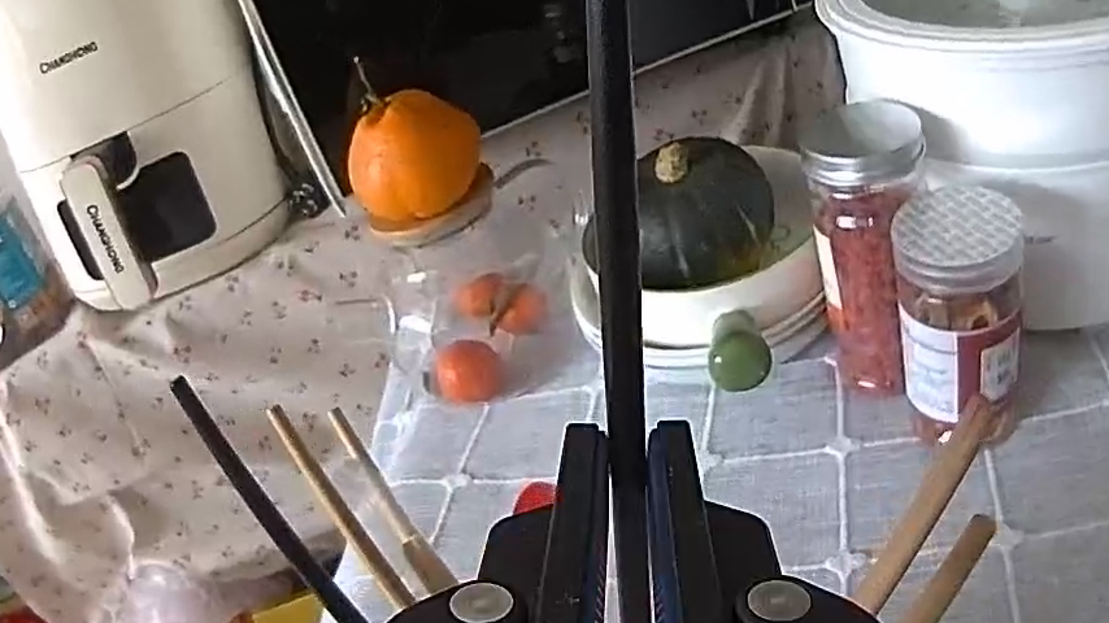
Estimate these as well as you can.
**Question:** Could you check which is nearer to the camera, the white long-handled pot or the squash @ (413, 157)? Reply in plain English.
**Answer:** Between the white long-handled pot and the squash @ (413, 157), the one closer to the camera is the white long-handled pot.

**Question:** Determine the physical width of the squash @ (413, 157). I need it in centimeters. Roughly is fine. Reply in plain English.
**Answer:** The squash @ (413, 157) has a width of 7 cm.

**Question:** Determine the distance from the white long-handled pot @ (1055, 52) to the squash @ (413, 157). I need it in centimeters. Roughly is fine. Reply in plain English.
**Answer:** The distance of the white long-handled pot @ (1055, 52) from the squash @ (413, 157) is about 32 cm.

